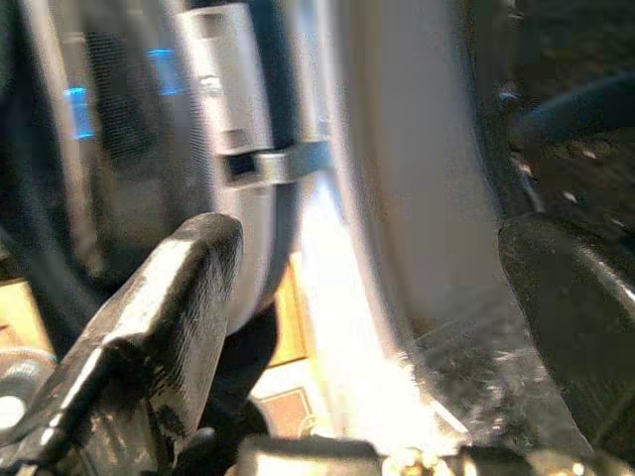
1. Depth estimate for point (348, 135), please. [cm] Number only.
19.6
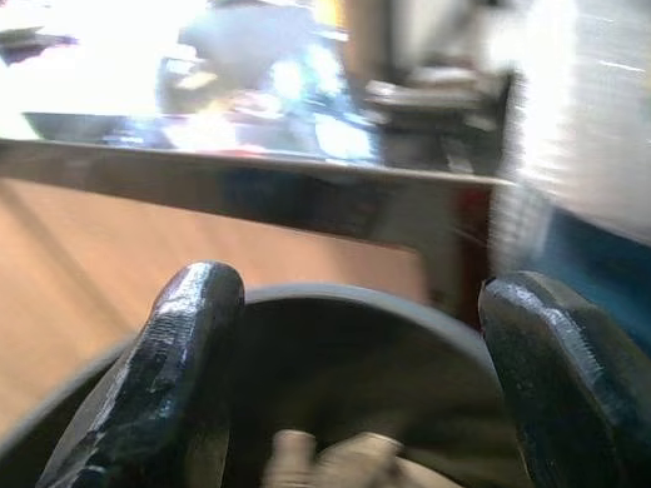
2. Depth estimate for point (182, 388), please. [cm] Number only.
6.2
